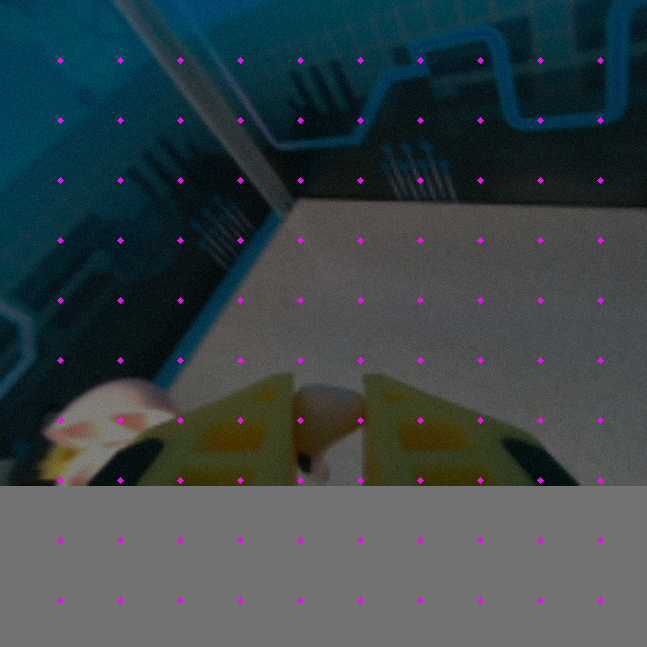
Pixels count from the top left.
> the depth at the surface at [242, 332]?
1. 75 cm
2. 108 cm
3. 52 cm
1.
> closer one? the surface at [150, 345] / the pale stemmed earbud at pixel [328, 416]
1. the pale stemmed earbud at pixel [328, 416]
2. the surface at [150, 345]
1.
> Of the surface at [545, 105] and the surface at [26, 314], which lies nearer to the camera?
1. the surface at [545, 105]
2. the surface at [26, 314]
1.
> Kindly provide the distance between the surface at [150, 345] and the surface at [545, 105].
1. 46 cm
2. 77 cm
2.
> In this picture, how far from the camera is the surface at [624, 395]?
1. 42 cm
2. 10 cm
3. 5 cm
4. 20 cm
1.
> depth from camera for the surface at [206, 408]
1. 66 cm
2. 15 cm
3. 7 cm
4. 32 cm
3.
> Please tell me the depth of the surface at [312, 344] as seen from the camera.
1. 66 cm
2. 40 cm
1.
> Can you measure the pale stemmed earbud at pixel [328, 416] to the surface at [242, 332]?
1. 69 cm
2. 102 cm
1.
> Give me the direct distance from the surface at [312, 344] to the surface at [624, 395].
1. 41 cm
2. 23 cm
1.
